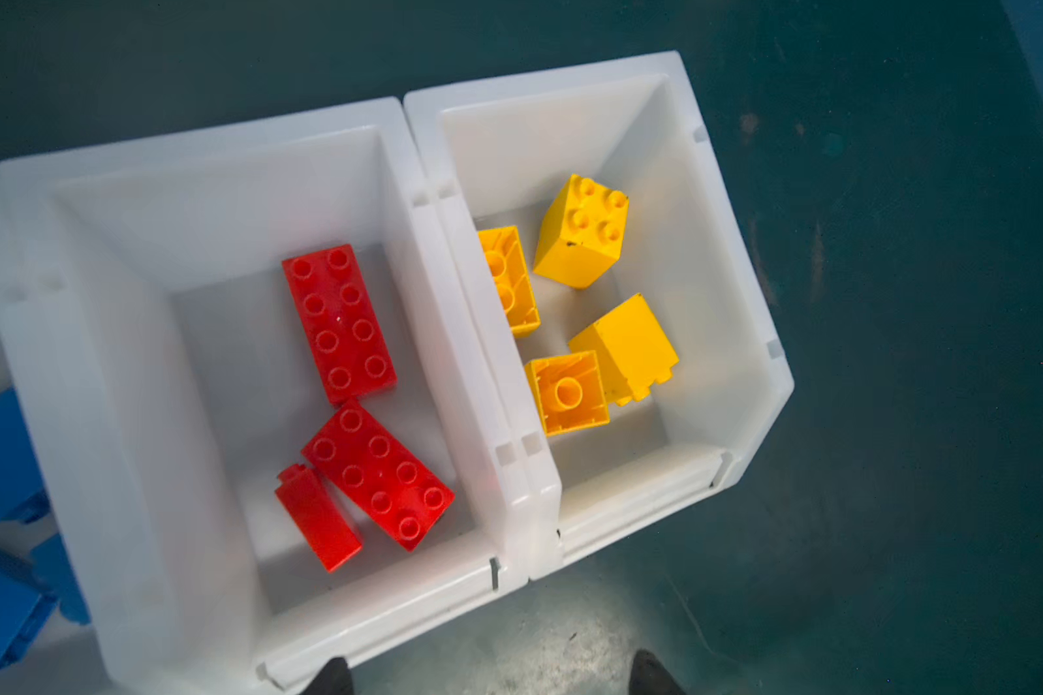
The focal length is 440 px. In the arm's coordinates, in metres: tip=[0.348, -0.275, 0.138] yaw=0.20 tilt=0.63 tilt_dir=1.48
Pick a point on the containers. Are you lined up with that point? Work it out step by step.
Containers: pixel (387, 620)
Where the gripper would land if lowered straight down: (441, 570)
Error right in the image: about -0.020 m
Error up in the image: about -0.015 m
Image right, in the arm's axes = (cos(yaw), sin(yaw)) = (cos(0.20), sin(0.20)) = (0.980, 0.199)
Image up, in the arm's axes = (-sin(yaw), cos(yaw)) = (-0.199, 0.980)
Move = error right * image right + error up * image up = -0.020 * (0.980, 0.199) + (-0.015) * (-0.199, 0.980) = (-0.017, -0.019) m
Target = tip + move = (0.348, -0.275) + (-0.017, -0.019) = (0.331, -0.294) m
Distance to move = sqrt((-0.017)^2 + (-0.019)^2) = 0.025 m
Lined up (within 0.02 m)? 0.025 >= 0.02, so no
